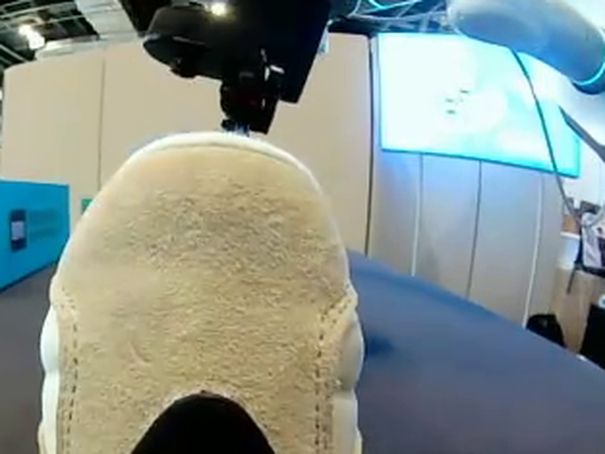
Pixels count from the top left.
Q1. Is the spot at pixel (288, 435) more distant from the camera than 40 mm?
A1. Yes.

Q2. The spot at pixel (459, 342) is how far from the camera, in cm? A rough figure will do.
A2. I'd say 36 cm.

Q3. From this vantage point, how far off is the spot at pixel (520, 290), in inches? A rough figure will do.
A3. Its depth is about 104 in.

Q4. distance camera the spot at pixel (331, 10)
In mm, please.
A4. It's about 254 mm away.

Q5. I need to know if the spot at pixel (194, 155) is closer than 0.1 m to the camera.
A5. Yes.

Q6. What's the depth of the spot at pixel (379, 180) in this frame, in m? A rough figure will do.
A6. It's 2.33 m away.

